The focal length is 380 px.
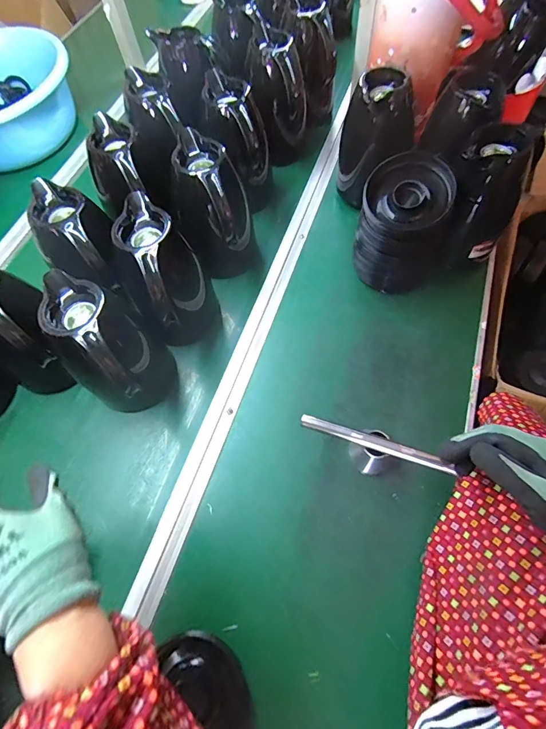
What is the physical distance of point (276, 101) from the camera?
2.460ft

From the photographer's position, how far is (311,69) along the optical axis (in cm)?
80.7

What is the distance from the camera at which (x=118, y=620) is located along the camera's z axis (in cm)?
30.9

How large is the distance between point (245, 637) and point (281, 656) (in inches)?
1.83

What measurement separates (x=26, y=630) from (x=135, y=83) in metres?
0.778

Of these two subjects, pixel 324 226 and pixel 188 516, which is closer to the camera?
pixel 188 516

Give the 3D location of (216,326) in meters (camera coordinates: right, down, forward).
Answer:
(-0.099, -0.066, 0.666)

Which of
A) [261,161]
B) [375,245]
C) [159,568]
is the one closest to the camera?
[159,568]

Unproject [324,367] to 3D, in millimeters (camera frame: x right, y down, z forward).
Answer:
(82, 5, 612)

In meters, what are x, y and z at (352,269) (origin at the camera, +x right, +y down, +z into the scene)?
(0.140, -0.167, 0.673)

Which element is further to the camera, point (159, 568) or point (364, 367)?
point (364, 367)

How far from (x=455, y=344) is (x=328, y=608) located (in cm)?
41.8

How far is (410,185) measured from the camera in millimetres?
552

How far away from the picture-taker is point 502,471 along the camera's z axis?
34.1cm

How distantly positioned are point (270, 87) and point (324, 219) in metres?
0.271

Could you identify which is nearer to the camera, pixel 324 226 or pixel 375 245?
pixel 375 245

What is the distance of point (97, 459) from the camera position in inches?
21.86

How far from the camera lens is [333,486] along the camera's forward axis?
0.522 meters

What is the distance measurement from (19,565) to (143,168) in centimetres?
69.6

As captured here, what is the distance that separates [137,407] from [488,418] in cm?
50.1

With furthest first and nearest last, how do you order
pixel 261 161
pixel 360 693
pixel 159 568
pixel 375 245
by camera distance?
pixel 261 161
pixel 375 245
pixel 159 568
pixel 360 693

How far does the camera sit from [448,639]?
390 mm

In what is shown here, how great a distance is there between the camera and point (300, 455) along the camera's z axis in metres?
0.542
